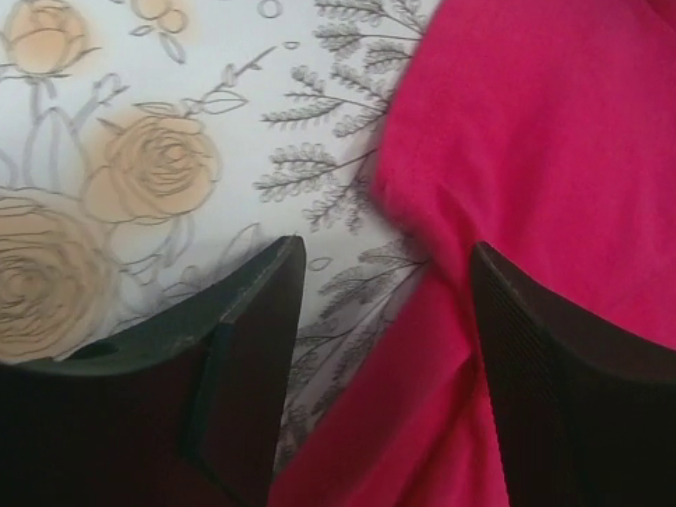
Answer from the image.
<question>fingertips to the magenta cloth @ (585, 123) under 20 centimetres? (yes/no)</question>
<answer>Yes</answer>
